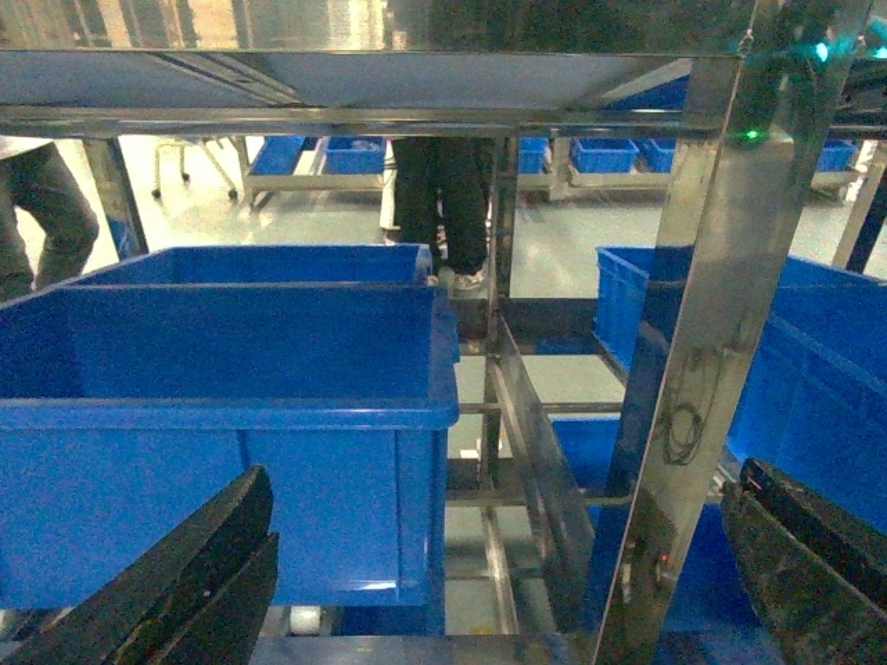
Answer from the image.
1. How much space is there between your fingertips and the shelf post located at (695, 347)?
6 inches
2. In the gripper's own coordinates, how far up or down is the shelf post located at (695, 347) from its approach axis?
down: 2 inches
